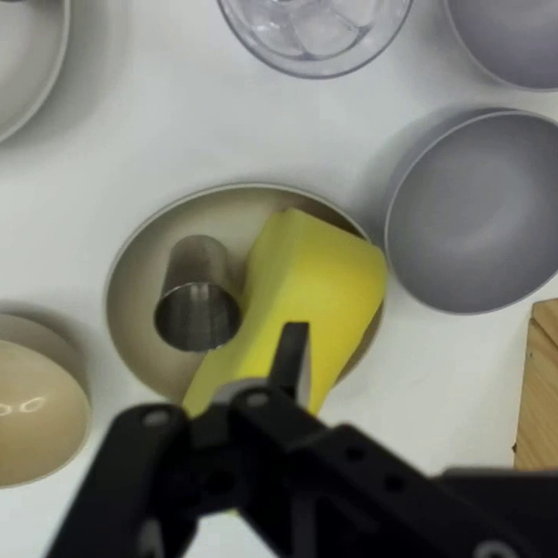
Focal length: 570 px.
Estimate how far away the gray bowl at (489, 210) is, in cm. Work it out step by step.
Physical span ≈ 17.0 cm
Opposite edges: (461, 313), (516, 111)
Span in pixels = sqrt((516 - 461)^2 + (313 - 111)^2) = 209 px
Depth = focal length * physical span / span in pixels = 570 * 17.0 / 209 = 46.4 cm
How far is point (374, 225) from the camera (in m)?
0.50
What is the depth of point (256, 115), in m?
0.43
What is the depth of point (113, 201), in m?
0.44
